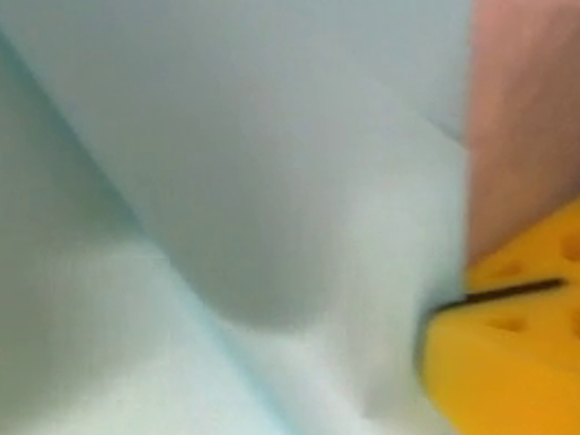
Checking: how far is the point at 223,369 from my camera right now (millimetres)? The point at 223,369 sits about 118 millimetres away.
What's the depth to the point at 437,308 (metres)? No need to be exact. The point at 437,308 sits about 0.14 metres away.
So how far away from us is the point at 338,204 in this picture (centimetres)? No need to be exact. 12 centimetres, roughly.
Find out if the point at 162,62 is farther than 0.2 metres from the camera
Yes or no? no
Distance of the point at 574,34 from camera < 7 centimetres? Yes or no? no
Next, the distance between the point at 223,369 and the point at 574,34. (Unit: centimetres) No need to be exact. Approximately 8 centimetres.
